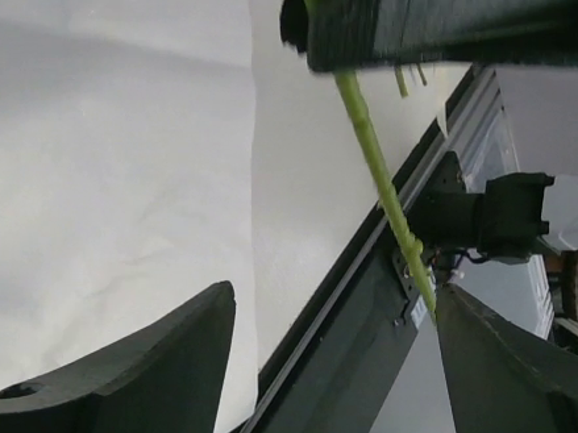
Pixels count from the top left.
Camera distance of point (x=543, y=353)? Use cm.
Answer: 8.7 cm
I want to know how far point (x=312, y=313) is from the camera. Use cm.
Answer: 44.0 cm
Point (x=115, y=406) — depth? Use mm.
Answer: 74 mm
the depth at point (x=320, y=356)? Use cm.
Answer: 44.4 cm
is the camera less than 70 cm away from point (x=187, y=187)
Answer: Yes
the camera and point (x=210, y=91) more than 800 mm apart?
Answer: No
